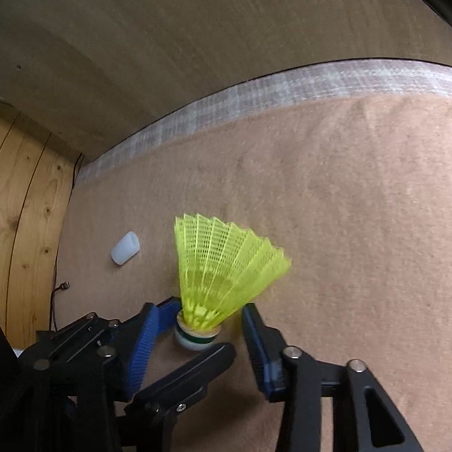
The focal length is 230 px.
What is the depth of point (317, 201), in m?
0.115
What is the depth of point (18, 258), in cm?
31.6
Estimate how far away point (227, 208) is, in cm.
15.3
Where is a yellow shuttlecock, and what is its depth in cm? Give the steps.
Location: (226, 265)
Endpoints: (179, 274), (290, 264)
Span in pixels = √((290 − 179)² + (274 − 264)²) = 111 px
Real span ≈ 6.1 cm
Distance from the camera = focal length × real span / span in pixels = 230 × 6.1 / 111 = 12.6 cm
